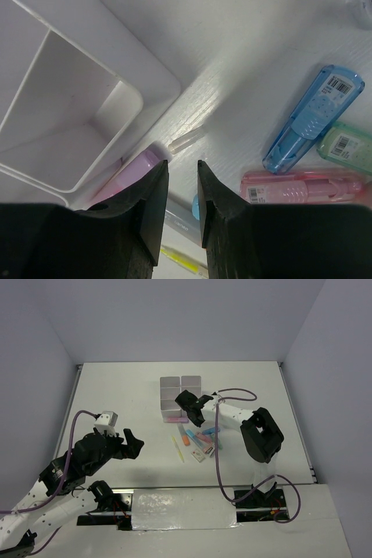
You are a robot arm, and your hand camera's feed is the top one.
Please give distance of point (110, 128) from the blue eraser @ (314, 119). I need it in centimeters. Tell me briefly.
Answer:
A string stretched from point (110, 128) to the blue eraser @ (314, 119) would measure 16.6 centimeters.
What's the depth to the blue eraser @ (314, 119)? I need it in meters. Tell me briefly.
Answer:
Seen from the camera, the blue eraser @ (314, 119) lies at a depth of 0.149 meters.
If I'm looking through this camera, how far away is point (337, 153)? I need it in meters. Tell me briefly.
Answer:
Relative to the camera, point (337, 153) sits at a depth of 0.151 meters.
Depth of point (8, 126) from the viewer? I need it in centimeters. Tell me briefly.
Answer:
The estimated depth of point (8, 126) from the camera is 12.8 centimeters.
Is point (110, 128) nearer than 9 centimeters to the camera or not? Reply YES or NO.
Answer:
NO
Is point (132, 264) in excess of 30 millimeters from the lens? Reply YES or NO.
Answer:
YES
